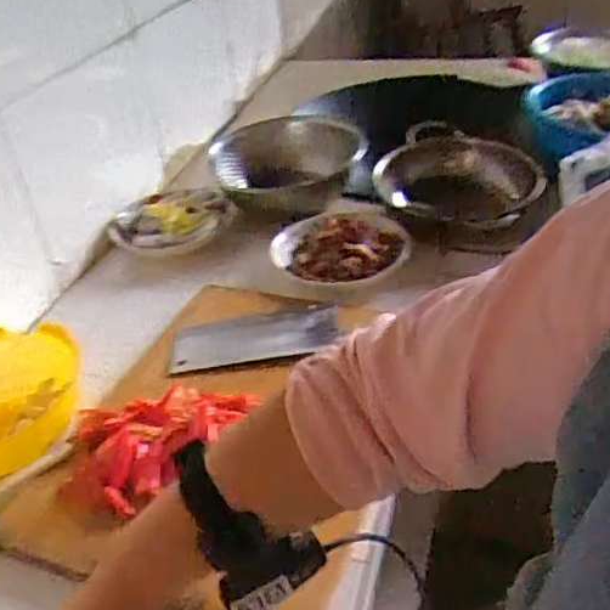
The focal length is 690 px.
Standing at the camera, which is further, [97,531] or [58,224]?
[58,224]

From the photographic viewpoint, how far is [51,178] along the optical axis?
1.018m

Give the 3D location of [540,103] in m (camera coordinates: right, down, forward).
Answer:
(0.363, -0.311, 1.059)

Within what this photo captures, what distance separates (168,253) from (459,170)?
1.442 feet

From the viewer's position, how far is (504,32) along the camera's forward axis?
234.9cm

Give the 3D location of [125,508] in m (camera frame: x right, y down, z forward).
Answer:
(-0.156, 0.177, 0.597)

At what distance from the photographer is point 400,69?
4.855 feet

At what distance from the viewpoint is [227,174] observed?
108.6 cm

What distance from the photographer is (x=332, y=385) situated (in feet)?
1.280

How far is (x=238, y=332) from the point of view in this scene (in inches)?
30.51

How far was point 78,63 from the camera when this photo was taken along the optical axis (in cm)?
118.2

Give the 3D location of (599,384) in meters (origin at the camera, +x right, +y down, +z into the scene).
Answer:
(0.107, 0.029, 0.248)

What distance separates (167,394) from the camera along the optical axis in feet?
2.250

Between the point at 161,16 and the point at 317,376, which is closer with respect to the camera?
the point at 317,376

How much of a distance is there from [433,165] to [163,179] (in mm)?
457

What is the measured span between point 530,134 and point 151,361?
25.64 inches

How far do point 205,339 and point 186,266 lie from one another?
20.5 centimetres

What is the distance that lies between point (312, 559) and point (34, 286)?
2.539ft

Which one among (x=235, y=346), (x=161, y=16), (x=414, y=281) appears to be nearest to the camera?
(x=235, y=346)

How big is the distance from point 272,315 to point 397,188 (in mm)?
317

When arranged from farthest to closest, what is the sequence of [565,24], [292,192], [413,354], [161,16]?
[565,24], [161,16], [292,192], [413,354]

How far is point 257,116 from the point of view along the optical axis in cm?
156.3

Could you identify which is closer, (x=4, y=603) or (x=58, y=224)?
(x=4, y=603)
